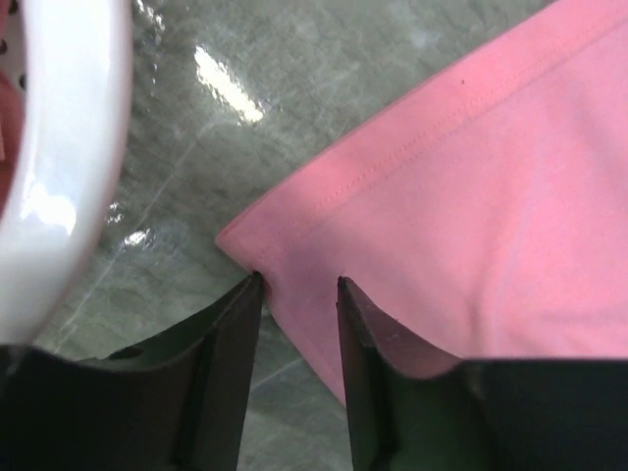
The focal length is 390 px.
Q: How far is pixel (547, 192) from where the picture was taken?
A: Roughly 174 millimetres.
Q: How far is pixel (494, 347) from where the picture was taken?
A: Roughly 185 millimetres.
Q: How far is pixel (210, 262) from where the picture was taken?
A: Roughly 147 millimetres.
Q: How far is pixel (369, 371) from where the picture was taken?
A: Roughly 61 millimetres.
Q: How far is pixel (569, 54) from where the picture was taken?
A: Roughly 163 millimetres.
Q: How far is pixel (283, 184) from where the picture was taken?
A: Roughly 147 millimetres.
